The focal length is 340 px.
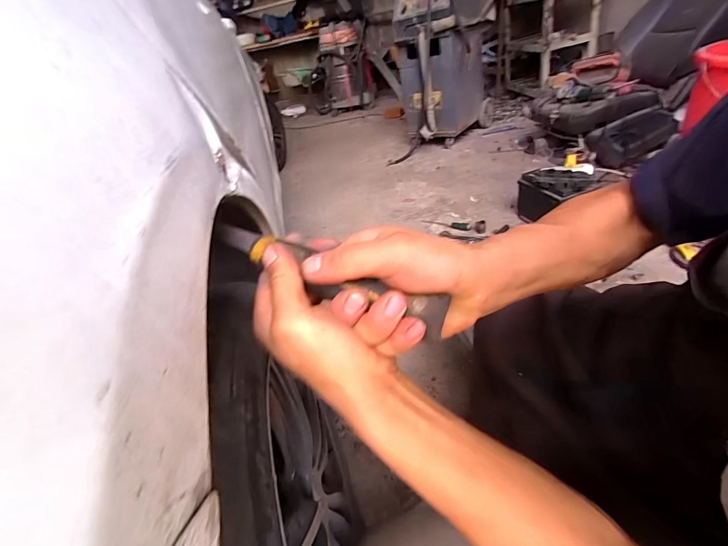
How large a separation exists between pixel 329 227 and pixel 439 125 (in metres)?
1.315

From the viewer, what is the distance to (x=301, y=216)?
2019 millimetres

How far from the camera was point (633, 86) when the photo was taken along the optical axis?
1.631 metres

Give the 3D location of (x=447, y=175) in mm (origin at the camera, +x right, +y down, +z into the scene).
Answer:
(544, -639, 2197)

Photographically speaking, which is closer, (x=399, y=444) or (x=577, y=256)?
(x=399, y=444)

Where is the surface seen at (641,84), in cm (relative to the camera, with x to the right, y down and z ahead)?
(135.3, -91.9, 163.8)

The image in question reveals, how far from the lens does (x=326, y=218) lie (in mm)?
1975

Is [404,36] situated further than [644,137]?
Yes

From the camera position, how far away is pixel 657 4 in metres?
1.720

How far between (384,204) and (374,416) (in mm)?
1881

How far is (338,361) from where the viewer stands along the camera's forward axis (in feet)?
0.632

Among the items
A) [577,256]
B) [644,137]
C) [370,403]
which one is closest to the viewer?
[370,403]

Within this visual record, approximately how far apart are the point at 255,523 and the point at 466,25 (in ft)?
9.223

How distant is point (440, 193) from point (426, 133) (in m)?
0.795

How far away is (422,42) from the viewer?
2.269 m

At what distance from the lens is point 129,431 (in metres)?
0.084

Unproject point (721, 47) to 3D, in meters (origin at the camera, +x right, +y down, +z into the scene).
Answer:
(1.140, -0.721, 1.073)

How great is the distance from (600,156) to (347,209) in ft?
4.396

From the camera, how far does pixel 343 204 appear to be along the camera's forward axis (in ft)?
6.879

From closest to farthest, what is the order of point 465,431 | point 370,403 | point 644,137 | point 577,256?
point 370,403 < point 465,431 < point 577,256 < point 644,137

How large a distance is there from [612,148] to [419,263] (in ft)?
6.435

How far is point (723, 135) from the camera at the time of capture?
0.243m

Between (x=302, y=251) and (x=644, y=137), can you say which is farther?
(x=644, y=137)
